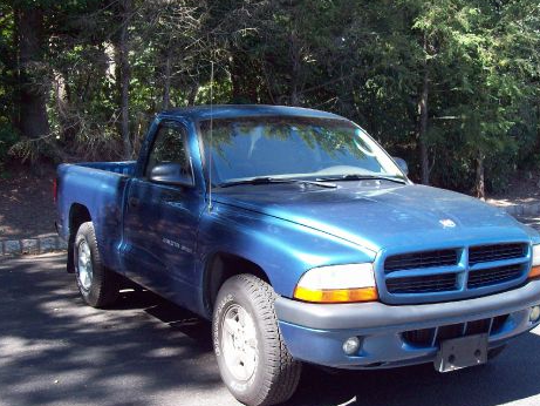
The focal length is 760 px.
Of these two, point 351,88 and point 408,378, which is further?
point 351,88

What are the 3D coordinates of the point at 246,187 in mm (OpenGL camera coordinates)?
(-161, 109, -5217)

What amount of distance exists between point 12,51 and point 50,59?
1344mm

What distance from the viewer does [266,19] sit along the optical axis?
493 inches

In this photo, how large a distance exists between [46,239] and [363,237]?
733 cm

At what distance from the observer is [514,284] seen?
4636mm

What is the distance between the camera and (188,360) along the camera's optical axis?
556cm

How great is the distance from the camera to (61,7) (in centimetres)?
1251

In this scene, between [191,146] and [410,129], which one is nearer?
[191,146]

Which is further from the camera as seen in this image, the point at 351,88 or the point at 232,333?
the point at 351,88

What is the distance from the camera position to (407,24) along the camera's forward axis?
45.7 ft

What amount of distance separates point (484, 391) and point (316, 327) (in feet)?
5.13

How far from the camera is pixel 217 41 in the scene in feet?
39.6

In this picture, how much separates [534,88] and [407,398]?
12843mm

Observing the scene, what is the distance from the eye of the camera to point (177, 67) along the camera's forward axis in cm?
1220

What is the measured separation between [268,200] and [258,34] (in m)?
8.36

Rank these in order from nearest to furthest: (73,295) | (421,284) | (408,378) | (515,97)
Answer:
(421,284)
(408,378)
(73,295)
(515,97)

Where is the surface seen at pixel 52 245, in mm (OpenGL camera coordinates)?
(-3009, -592, -10525)

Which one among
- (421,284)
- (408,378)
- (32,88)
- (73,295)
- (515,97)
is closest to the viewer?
(421,284)

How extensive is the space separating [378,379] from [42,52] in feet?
30.7

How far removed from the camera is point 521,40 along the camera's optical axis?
1510 centimetres

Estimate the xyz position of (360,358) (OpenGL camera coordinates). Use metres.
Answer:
(0.49, -0.84, -4.05)

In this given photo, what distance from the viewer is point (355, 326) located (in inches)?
157
